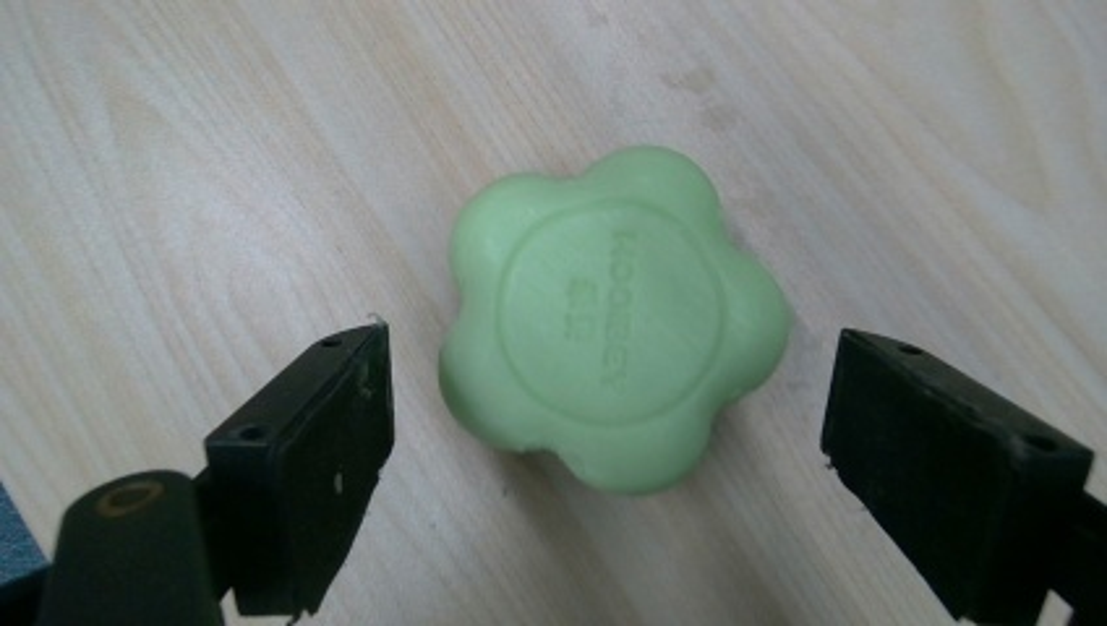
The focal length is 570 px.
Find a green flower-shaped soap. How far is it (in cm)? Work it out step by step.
Pixel: (620, 329)
Endpoints: (491, 444), (708, 180)
Span in pixels = sqrt((708 - 491)^2 + (444 - 180)^2) = 342 px
Actual span: about 6.2 cm
Distance from the camera = focal length * actual span / span in pixels = 570 * 6.2 / 342 = 10.3 cm
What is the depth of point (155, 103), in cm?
13.6
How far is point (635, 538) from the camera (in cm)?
13.0
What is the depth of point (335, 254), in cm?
13.4
